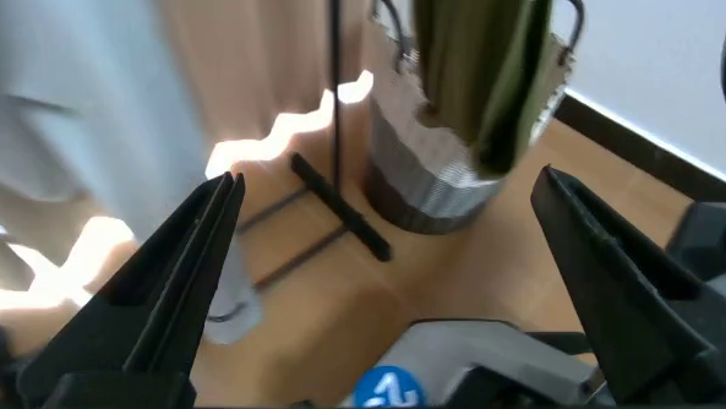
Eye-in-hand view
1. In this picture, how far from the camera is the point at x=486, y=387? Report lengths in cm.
It's roughly 56.1 centimetres from the lens.
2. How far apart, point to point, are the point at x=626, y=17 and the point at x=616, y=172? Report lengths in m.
Close to 0.429 metres.
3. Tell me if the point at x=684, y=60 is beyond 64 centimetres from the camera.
yes
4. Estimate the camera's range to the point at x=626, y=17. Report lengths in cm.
106.9 centimetres from the camera.
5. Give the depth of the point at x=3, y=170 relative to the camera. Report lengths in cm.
Approximately 46.8 centimetres.
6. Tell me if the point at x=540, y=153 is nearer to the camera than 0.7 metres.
no
